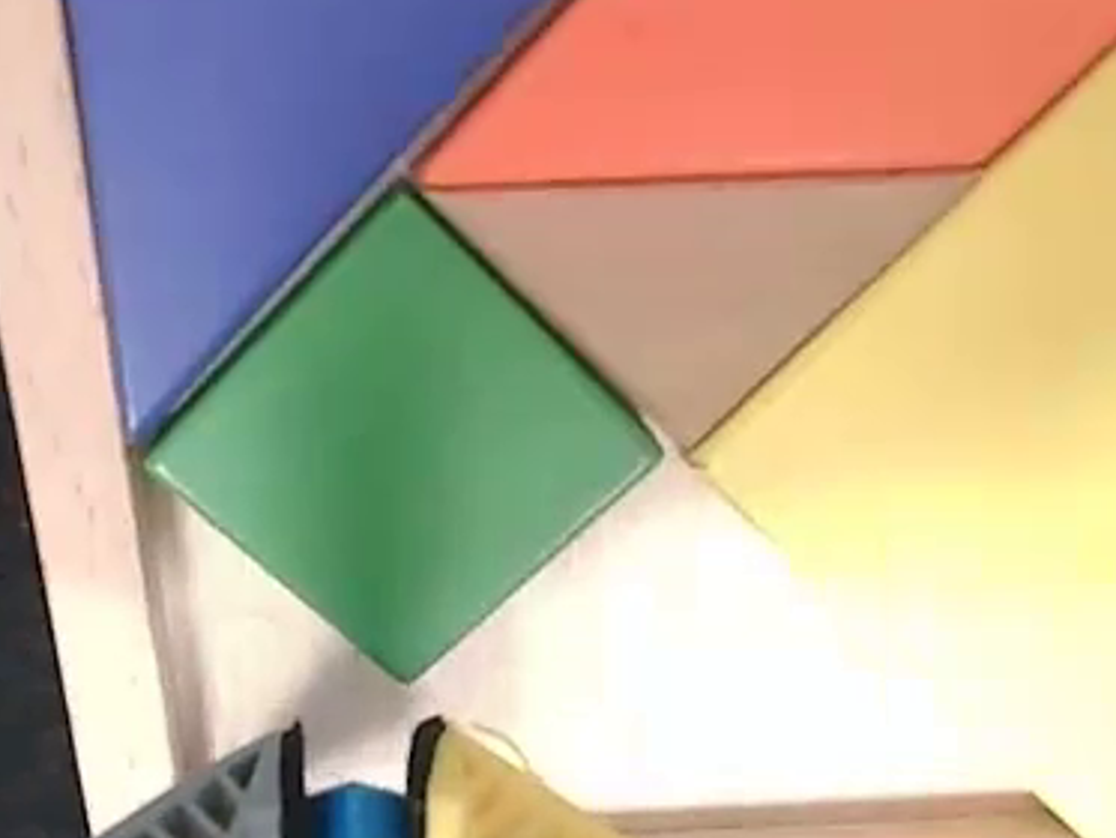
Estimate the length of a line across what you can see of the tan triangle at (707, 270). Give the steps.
Actual size ≈ 2.3 cm
Edges: (704, 180), (713, 425)
Size in the image = √((713 - 704)² + (425 - 180)²) = 245 px
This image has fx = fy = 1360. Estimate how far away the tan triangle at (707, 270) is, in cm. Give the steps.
Depth = focal length · actual size / size in the image = 1360 · 2.3 / 245 = 12.8 cm
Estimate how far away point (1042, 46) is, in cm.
11.6
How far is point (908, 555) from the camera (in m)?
0.138
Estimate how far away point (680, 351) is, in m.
0.127
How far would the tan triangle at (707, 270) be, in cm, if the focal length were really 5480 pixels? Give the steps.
Depth = focal length · actual size / size in the image = 5480 · 2.3 / 245 = 51.4 cm
